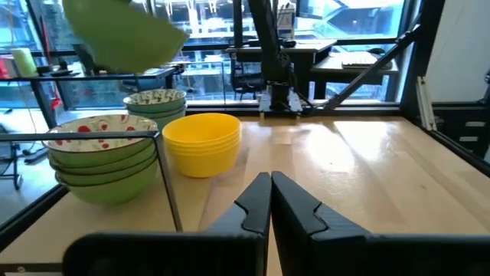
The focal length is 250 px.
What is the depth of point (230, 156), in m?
0.373
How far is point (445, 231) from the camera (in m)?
0.309
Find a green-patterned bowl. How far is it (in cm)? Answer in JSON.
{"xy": [115, 192], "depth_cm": 28.5}
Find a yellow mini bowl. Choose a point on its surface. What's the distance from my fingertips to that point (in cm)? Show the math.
Where the fingertips would meet: pixel (270, 183), depth ≈ 11.0 cm
Yellow mini bowl: pixel (197, 165), depth ≈ 35.5 cm
Forward = object depth - fingertip depth = 35.5 - 11.0 = 24.5 cm
Right of the fingertips ≈ -8.1 cm
Down from the fingertips ≈ 1.8 cm
Distance = √(forward² + right² + down²) = √(24.5² + (-8.1)² + 1.8²) = 25.9 cm
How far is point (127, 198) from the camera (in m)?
0.296
